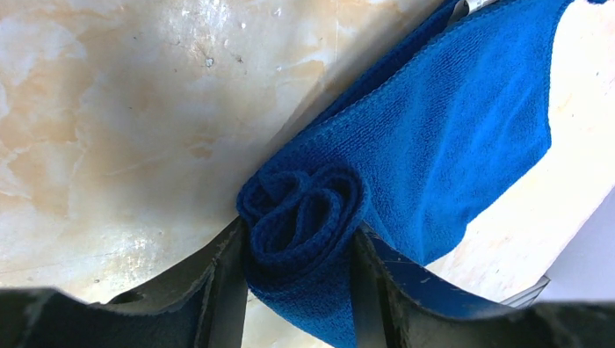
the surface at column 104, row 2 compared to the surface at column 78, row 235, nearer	the surface at column 104, row 2
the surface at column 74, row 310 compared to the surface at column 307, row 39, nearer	the surface at column 74, row 310
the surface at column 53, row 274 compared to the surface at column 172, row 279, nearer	the surface at column 172, row 279
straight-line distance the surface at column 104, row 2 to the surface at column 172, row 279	6.5 centimeters
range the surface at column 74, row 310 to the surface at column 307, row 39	10.5 centimeters
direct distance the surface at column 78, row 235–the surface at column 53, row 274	1.5 centimeters
